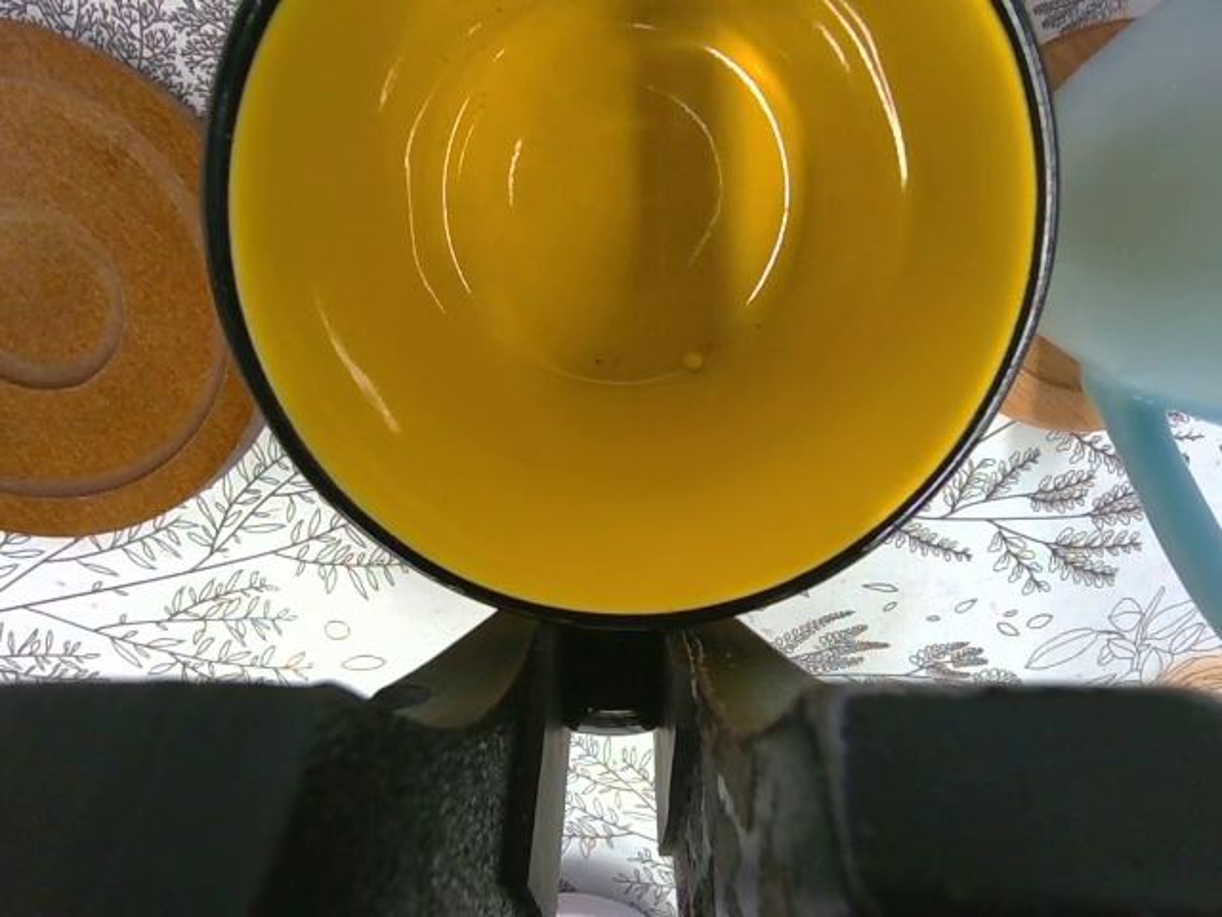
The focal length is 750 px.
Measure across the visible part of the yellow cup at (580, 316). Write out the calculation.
Real size ≈ 8.6 cm
Edge pixels: (222, 316), (1037, 316)
Apparent size = 1037 - 222 = 815 px
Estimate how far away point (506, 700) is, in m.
0.072
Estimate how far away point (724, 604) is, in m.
0.086
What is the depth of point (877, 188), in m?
0.110
